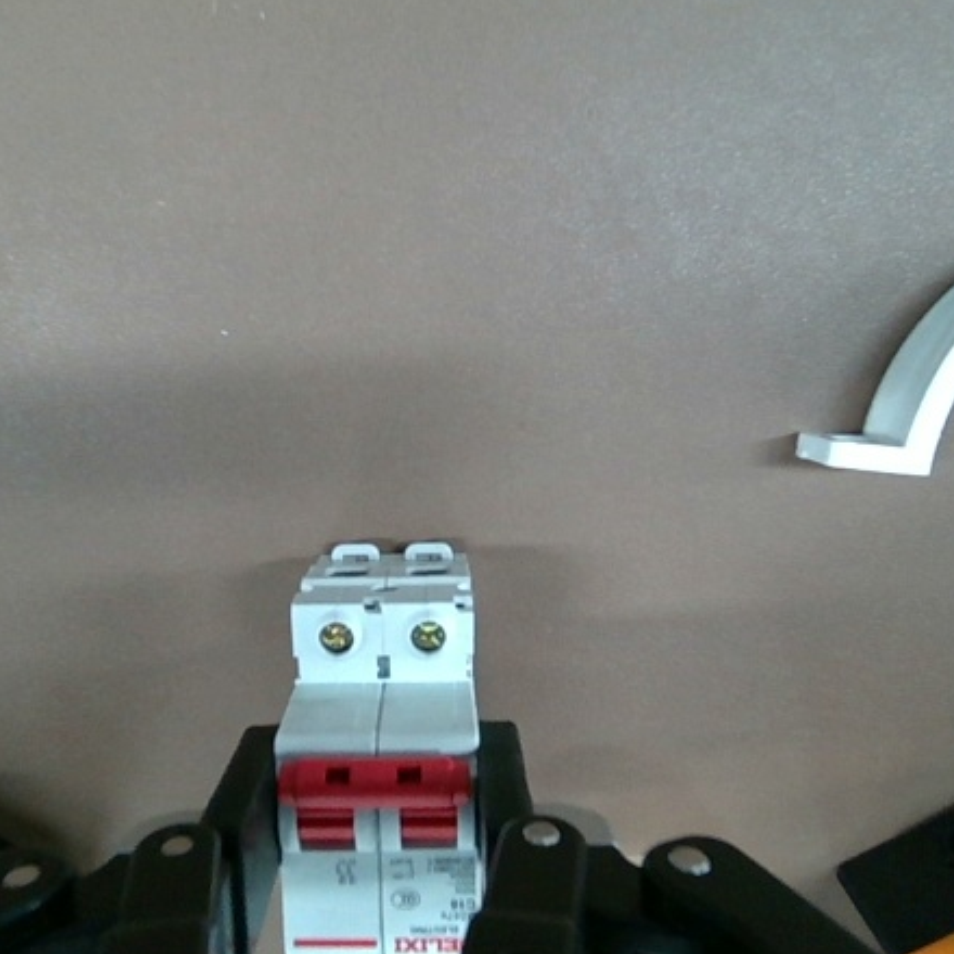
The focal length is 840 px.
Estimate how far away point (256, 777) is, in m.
0.138
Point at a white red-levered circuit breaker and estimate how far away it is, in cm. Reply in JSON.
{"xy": [378, 729], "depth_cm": 14.8}
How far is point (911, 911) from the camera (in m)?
0.194
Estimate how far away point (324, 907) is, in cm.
14.7
